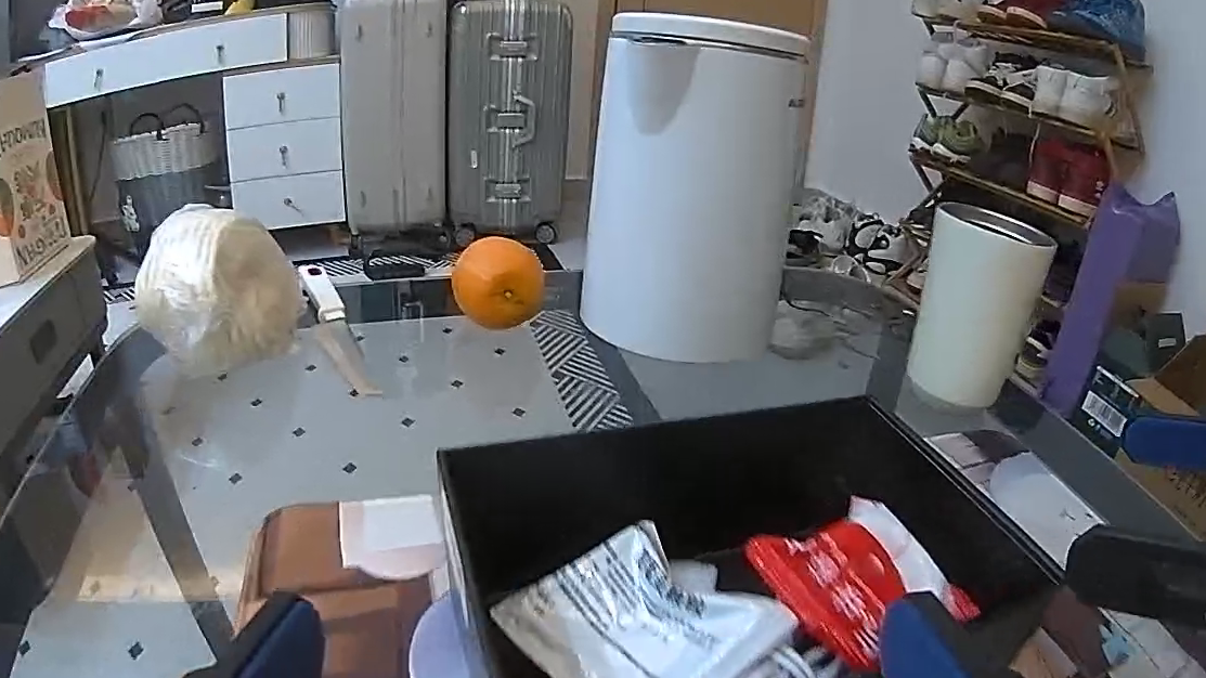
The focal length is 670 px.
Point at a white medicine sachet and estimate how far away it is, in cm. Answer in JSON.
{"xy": [640, 649], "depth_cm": 19.5}
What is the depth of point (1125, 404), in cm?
109.4
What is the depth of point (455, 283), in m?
0.439
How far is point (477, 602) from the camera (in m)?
0.155
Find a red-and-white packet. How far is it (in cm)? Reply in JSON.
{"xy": [839, 581], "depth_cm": 19.6}
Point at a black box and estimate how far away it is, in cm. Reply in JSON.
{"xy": [527, 507], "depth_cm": 22.7}
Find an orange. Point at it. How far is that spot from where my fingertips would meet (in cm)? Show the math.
Where the fingertips would meet: pixel (603, 577), depth ≈ 13.1 cm
Orange: pixel (496, 277), depth ≈ 42.4 cm
Ahead = object depth − fingertip depth = 42.4 − 13.1 = 29.3 cm
Right of the fingertips ≈ -7.0 cm
Down from the fingertips ≈ -11.7 cm
Total distance = √(ahead² + right² + down²) = √(29.3² + (-7.0)² + (-11.7)²) = 32.3 cm
